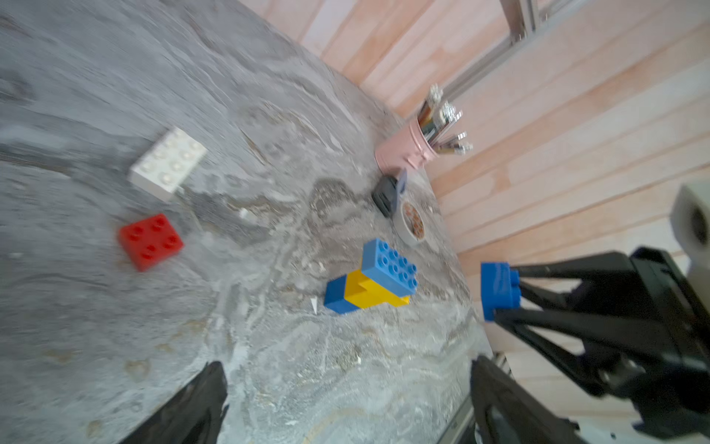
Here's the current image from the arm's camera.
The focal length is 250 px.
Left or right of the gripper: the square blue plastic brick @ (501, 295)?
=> I'd say right.
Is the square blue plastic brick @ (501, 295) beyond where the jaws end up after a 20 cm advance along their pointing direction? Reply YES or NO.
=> NO.
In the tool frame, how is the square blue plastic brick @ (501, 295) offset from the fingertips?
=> It's 10.9 cm right, 3.2 cm down and 7.4 cm forward.
